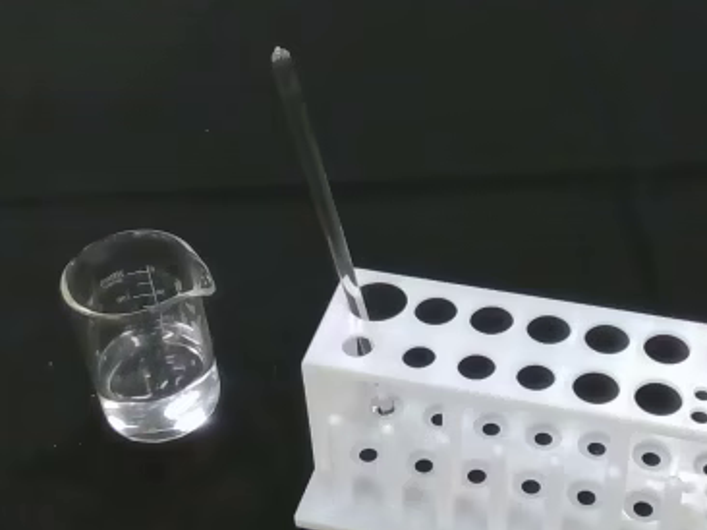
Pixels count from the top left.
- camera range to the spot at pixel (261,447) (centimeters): 64
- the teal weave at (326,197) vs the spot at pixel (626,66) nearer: not in frame
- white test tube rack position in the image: (551,441)
